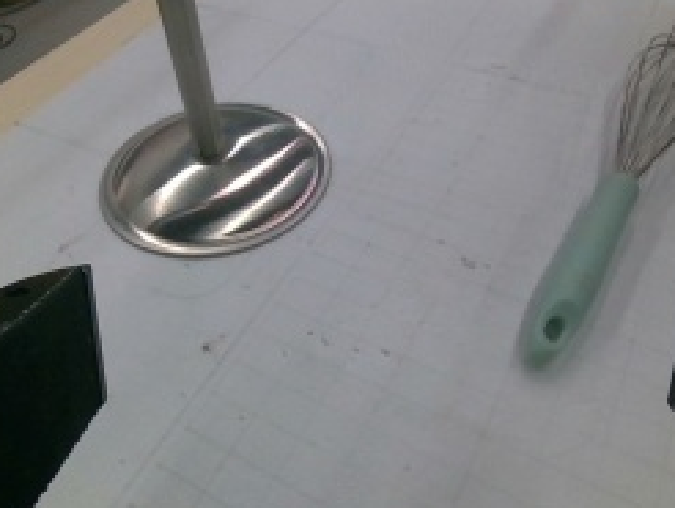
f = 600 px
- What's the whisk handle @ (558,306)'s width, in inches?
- Roughly 1.0 inches
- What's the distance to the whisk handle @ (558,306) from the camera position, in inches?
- Roughly 11.1 inches
